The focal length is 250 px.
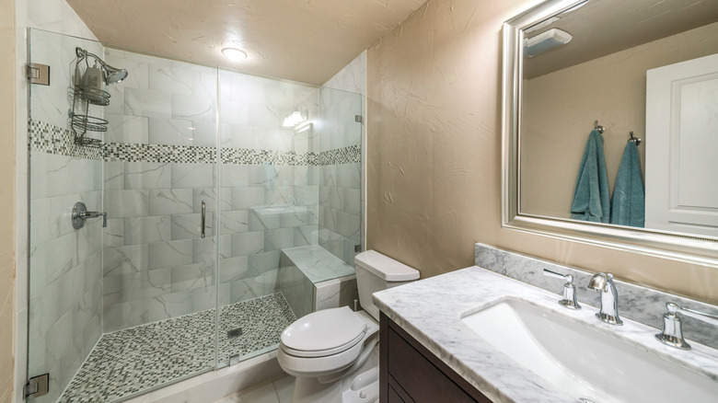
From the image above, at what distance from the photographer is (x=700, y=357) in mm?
529

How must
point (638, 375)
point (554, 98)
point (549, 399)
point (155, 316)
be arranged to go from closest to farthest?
point (549, 399) → point (638, 375) → point (554, 98) → point (155, 316)

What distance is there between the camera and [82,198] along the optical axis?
63.2 inches

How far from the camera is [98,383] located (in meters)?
1.49

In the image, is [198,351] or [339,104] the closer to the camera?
[198,351]

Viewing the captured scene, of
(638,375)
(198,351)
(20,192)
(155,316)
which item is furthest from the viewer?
(155,316)

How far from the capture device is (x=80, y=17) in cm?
154

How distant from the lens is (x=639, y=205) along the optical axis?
715 mm

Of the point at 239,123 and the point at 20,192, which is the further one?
the point at 239,123

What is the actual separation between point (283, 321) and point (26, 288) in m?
1.37

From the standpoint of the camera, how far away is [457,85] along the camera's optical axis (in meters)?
1.21

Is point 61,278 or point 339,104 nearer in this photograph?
point 61,278

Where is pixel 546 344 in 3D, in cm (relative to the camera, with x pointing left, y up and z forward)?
(-54, -41, 74)

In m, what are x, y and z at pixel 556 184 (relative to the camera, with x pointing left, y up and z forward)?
(-0.70, 0.06, 0.91)

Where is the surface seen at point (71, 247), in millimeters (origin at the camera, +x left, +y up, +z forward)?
(1689, -273, 1496)

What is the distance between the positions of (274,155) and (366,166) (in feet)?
2.72

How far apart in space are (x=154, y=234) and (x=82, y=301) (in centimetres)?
57

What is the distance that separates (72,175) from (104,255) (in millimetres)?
721

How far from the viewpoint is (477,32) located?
1120mm

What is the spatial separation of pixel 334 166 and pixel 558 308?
5.86 ft

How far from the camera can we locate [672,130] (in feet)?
2.16

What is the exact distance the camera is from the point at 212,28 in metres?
1.63

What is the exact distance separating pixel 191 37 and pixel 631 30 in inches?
89.0
